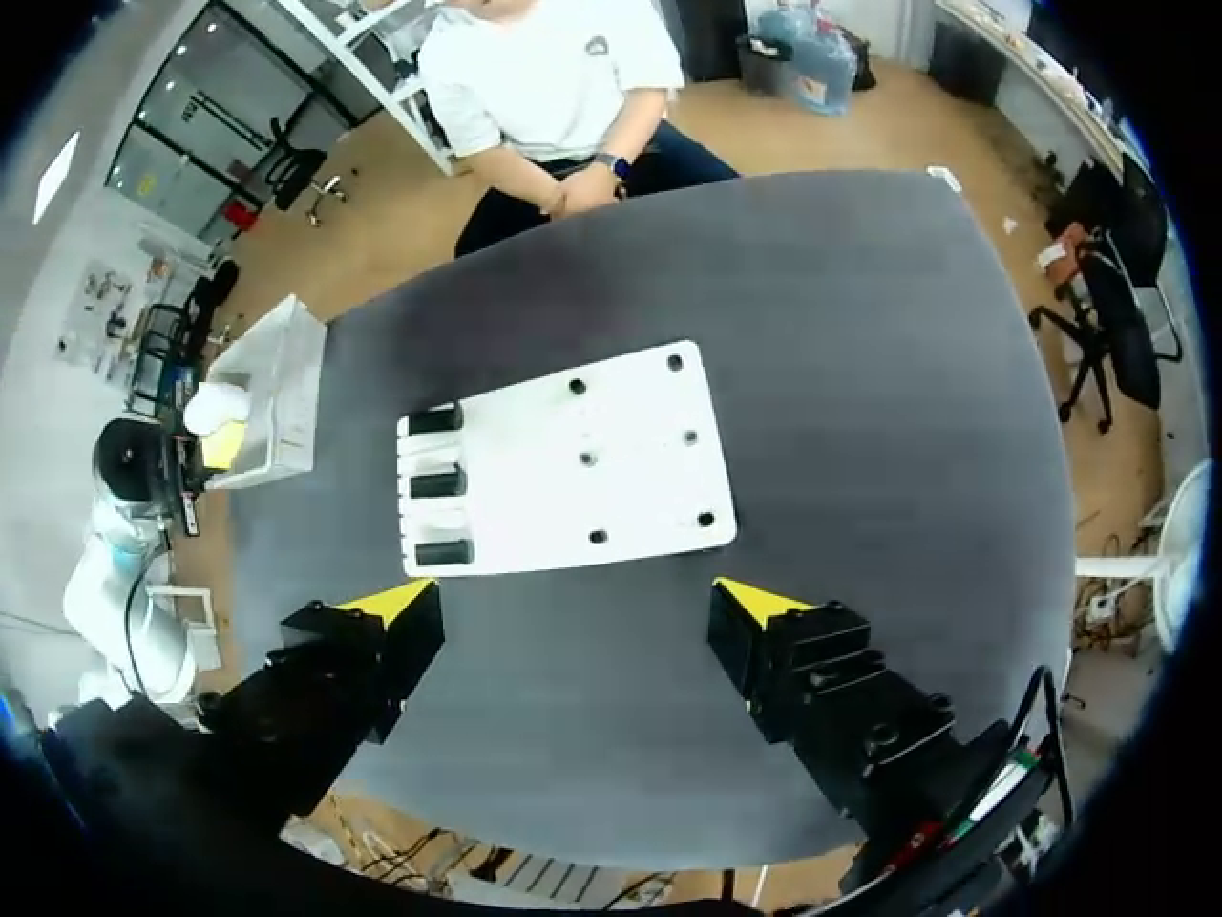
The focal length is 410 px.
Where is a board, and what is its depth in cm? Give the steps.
Pixel: (573, 461)
Endpoints: (535, 378), (576, 567)
Span in the image = sqrt((576 - 535)^2 + (567 - 378)^2) = 193 px
Physical span ≈ 16.1 cm
Depth = focal length * physical span / span in the image = 410 * 16.1 / 193 = 34.2 cm
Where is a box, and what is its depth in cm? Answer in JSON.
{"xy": [283, 390], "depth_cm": 39.6}
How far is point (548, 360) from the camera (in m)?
0.354
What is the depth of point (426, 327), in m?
0.413
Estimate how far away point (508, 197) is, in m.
0.769
